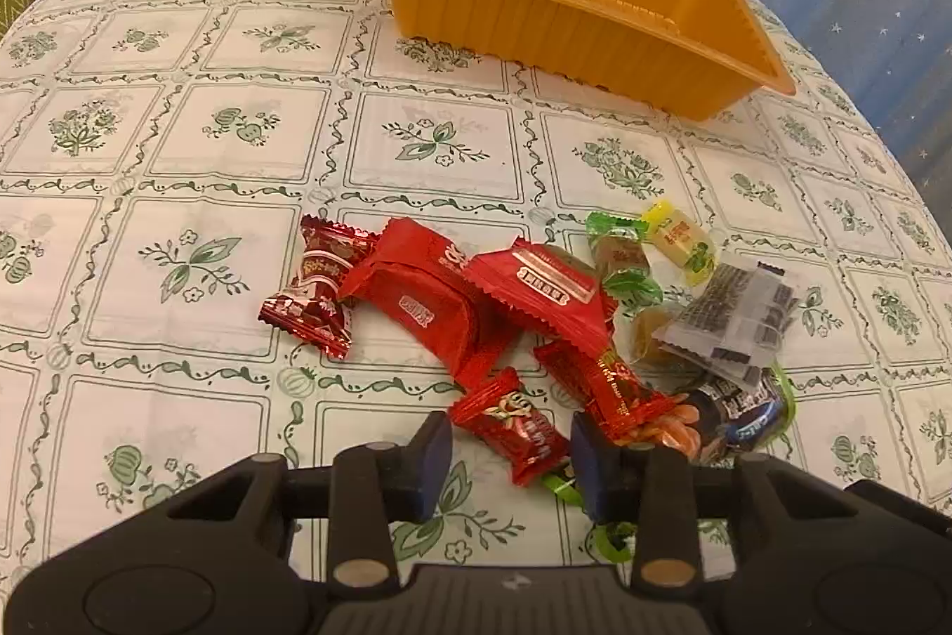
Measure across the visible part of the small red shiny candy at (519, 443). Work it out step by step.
Real size ≈ 3.5 cm
Edge pixels: (477, 387), (543, 474)
Size in the image = sqrt((543 - 477)^2 + (474 - 387)^2) = 109 px
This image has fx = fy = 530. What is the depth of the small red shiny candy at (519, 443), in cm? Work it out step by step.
Depth = focal length * real size / size in the image = 530 * 3.5 / 109 = 17.0 cm
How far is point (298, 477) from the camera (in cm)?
9.0
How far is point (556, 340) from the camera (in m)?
0.19
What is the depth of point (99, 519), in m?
0.12
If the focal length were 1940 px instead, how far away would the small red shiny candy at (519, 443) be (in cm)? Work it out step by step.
Depth = focal length * real size / size in the image = 1940 * 3.5 / 109 = 62.3 cm
